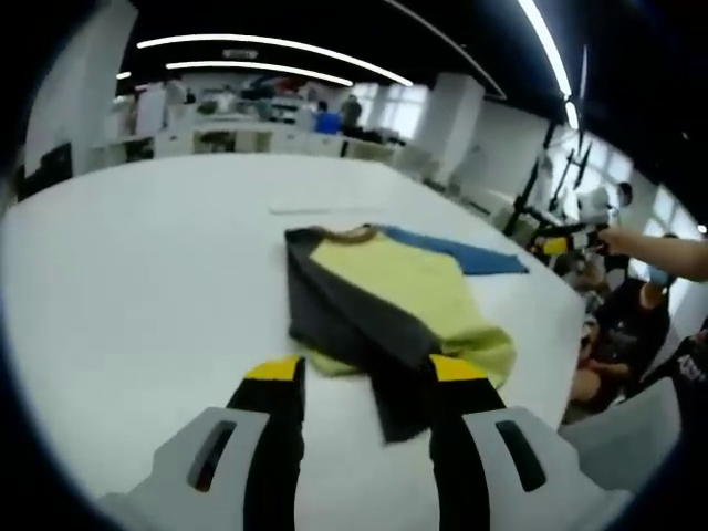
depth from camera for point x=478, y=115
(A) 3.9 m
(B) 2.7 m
(A)
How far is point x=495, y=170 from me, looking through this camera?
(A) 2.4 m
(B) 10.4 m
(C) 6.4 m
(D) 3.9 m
(D)
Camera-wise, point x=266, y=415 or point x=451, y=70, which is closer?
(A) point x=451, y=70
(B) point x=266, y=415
(B)
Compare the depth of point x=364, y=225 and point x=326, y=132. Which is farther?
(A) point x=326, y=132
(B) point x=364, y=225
(A)
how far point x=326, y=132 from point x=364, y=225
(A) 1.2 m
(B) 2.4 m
(B)
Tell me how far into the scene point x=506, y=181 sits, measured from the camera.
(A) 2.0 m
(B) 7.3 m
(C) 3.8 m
(C)
